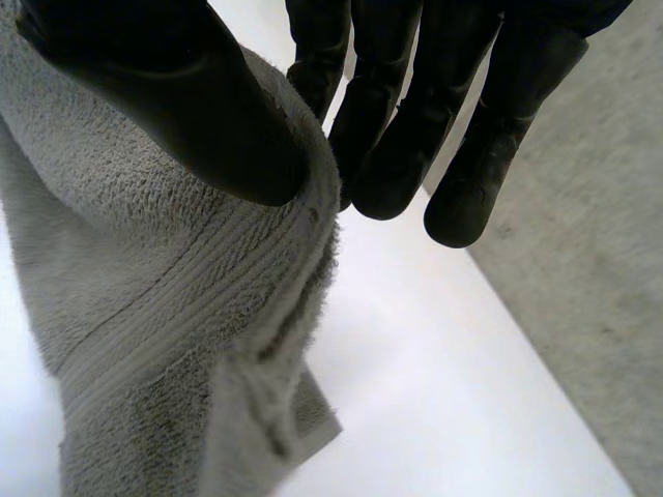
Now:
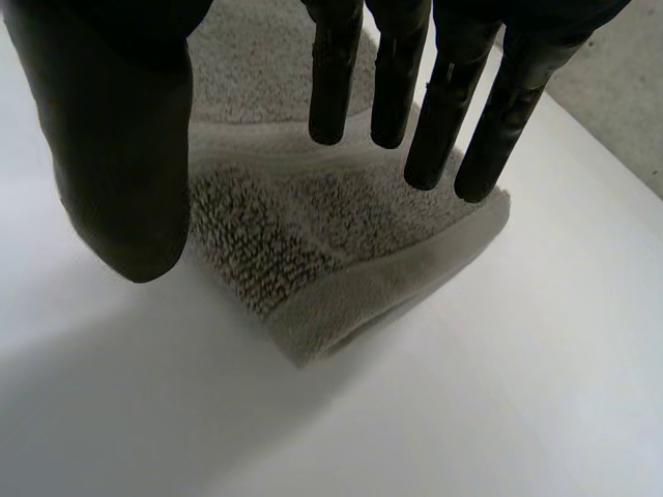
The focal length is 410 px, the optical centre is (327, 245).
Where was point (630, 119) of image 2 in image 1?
[532, 298]
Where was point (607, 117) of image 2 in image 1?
[515, 291]
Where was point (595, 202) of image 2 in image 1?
[474, 379]
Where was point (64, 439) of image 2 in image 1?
out of view
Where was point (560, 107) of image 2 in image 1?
[480, 273]
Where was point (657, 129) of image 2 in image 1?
[550, 312]
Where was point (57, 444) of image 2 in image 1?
out of view
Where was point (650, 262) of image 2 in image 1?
[507, 442]
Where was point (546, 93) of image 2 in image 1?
[470, 259]
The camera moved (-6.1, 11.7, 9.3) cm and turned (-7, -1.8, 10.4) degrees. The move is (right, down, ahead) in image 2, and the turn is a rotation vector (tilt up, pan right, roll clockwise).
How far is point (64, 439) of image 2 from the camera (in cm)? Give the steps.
Match in image 1: out of view, so can't triangulate
Depth ≈ 15.4 cm
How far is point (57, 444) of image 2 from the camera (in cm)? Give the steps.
Match in image 1: out of view, so can't triangulate
Depth ≈ 15.3 cm
